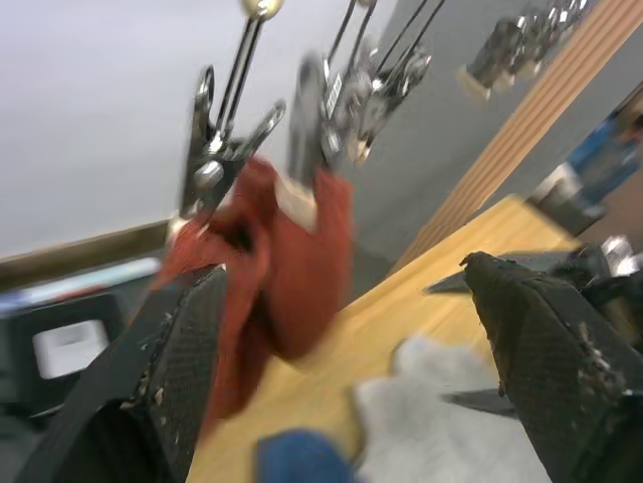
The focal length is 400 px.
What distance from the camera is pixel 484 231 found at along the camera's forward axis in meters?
0.50

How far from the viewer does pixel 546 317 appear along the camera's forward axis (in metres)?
0.07

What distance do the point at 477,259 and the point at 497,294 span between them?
1.8cm

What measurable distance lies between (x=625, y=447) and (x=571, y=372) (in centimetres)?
1.2

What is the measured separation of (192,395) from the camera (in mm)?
74

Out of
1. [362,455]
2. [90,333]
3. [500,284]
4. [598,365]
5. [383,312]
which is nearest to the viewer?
[598,365]

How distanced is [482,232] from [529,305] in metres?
0.45

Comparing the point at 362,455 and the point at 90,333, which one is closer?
the point at 362,455

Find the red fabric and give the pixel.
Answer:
(271, 272)

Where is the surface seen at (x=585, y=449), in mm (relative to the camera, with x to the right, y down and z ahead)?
(42, 34, 63)

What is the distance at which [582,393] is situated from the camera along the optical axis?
0.206 ft

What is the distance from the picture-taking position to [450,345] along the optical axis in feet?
1.19

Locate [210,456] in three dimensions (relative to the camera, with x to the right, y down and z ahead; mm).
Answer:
(-66, 128, 232)

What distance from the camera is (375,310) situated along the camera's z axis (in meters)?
0.36

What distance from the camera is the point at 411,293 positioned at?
0.39 metres

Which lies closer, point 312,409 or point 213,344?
point 213,344

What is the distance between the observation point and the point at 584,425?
6.2 centimetres

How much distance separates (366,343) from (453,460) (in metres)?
0.10
